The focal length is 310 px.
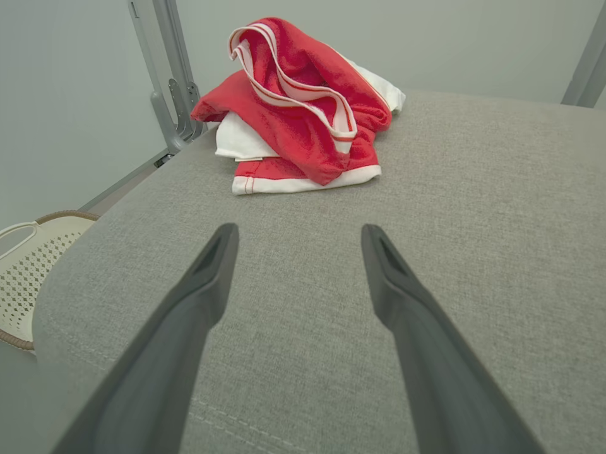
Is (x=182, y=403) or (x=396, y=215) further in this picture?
(x=396, y=215)

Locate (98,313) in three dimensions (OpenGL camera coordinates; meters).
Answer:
(-0.139, -0.059, -0.202)

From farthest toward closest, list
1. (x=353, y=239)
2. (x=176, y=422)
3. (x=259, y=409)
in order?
(x=353, y=239)
(x=259, y=409)
(x=176, y=422)

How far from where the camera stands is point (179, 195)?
278mm

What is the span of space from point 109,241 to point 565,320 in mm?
318

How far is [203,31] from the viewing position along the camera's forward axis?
31.35 inches

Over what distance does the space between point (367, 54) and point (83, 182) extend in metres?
0.736

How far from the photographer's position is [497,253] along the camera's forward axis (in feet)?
0.688

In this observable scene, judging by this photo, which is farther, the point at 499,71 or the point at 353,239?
the point at 499,71

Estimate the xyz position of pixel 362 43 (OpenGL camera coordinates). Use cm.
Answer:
(13.6, 42.3, -69.7)

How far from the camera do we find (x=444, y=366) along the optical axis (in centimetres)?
6.4

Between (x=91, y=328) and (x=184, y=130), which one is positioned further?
(x=184, y=130)

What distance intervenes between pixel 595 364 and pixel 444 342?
0.534ft

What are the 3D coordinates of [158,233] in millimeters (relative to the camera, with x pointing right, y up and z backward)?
(-117, -5, -244)

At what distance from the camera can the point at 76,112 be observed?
0.636 m

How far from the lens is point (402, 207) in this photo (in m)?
0.243

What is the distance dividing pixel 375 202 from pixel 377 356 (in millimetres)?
120

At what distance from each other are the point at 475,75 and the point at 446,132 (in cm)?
47.0

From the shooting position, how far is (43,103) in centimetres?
57.2

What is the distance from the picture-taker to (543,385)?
159 millimetres

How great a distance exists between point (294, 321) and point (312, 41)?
245 mm

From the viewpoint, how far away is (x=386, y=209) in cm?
24.2

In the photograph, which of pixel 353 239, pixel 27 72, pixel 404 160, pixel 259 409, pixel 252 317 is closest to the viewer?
pixel 259 409
